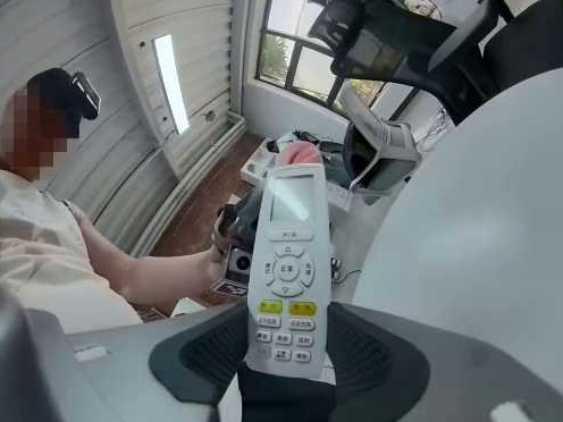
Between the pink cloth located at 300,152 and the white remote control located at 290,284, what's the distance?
0.129 m

